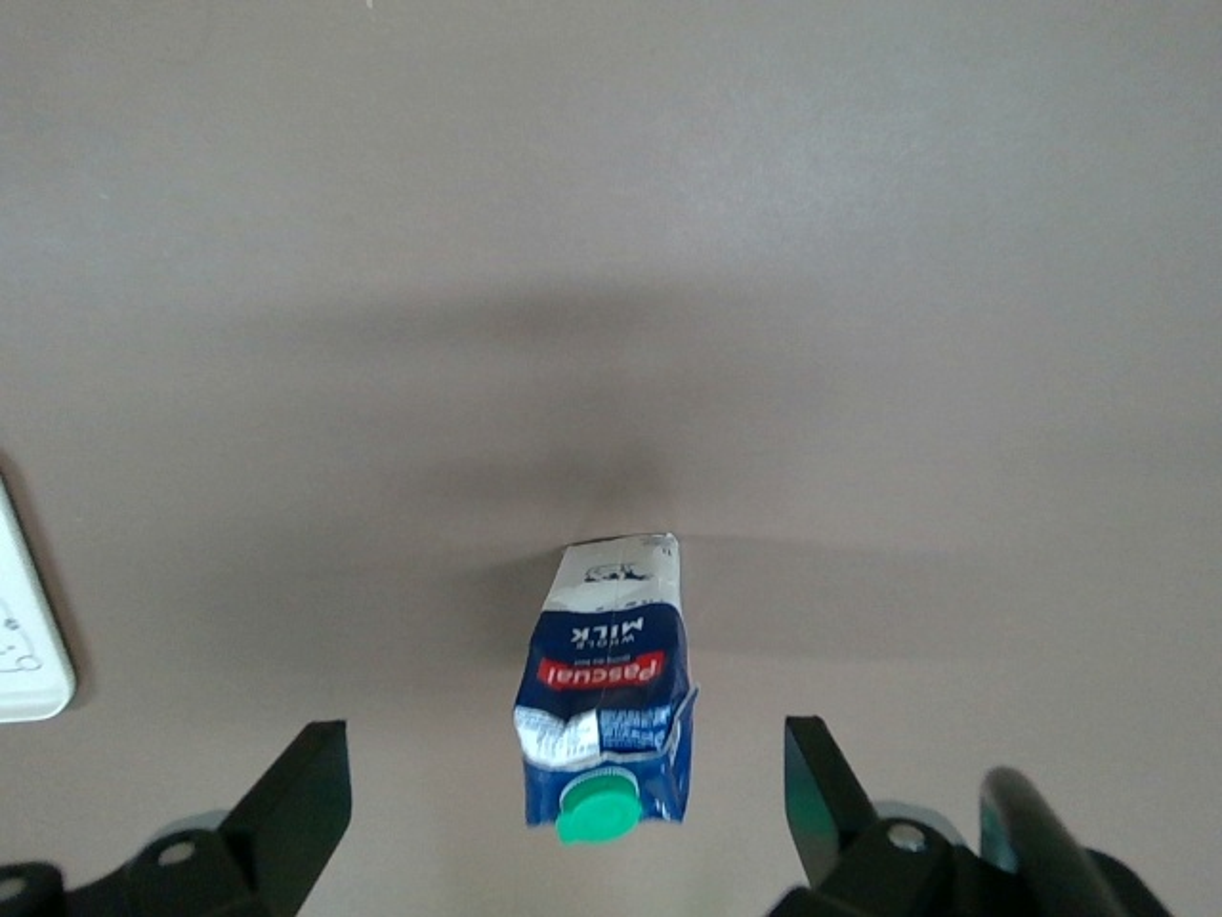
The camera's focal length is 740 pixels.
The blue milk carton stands 0.207 m high.
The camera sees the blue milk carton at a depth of 0.297 m.
